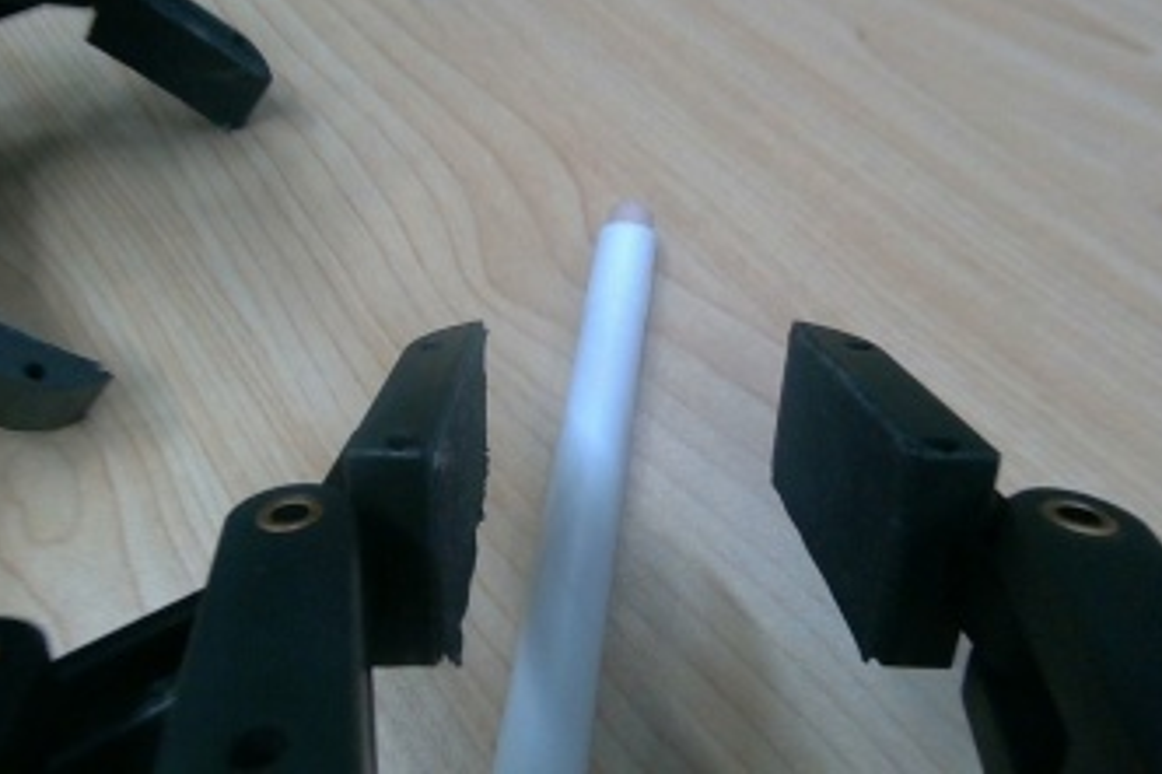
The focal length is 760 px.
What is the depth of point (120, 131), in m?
0.207
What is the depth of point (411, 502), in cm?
7.0
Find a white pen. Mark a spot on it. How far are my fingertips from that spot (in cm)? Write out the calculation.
Where the fingertips would meet: at (619, 397), depth ≈ 11.2 cm
White pen: at (558, 663), depth ≈ 10.9 cm
Forward = object depth - fingertip depth = 10.9 - 11.2 = -0.3 cm
Right of the fingertips ≈ -0.9 cm
Down from the fingertips ≈ 3.8 cm
Total distance = sqrt(forward^2 + right^2 + down^2) = sqrt((-0.3)^2 + (-0.9)^2 + 3.8^2) = 3.9 cm
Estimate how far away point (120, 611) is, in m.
0.128
